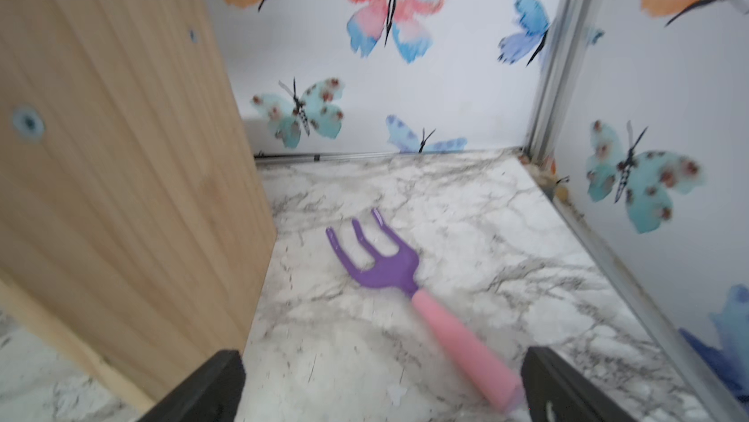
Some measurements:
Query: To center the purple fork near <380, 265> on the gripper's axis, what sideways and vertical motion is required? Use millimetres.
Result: 5 mm to the right, 110 mm down
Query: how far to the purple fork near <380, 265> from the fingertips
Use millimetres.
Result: 216 mm
